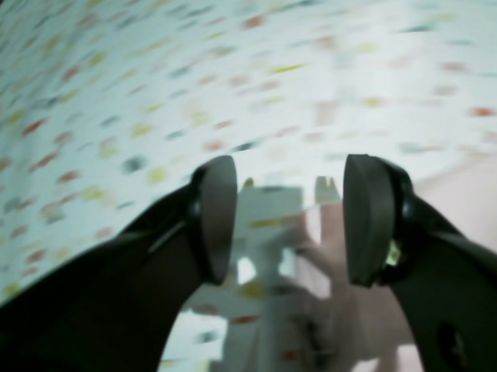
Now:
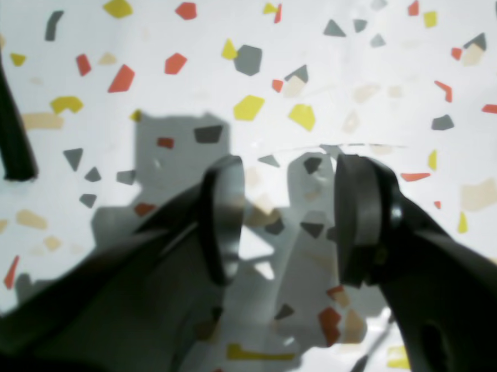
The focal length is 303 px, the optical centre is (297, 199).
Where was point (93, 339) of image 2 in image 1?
on the gripper
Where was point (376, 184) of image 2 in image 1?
on the gripper
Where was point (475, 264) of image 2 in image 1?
on the gripper
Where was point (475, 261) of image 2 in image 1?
on the gripper
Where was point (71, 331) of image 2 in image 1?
on the gripper
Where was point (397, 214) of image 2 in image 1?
on the gripper
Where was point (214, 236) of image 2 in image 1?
on the gripper
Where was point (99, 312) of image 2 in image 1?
on the gripper
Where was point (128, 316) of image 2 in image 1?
on the gripper
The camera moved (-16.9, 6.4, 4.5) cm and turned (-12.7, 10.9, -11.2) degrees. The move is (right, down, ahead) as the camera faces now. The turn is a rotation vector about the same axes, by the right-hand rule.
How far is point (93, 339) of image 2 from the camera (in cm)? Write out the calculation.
Match in image 1: it moves with the camera, so can't triangulate
Depth ~ 5.2 cm
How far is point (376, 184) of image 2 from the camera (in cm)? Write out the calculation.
Match in image 1: it moves with the camera, so can't triangulate
Depth ~ 8.2 cm
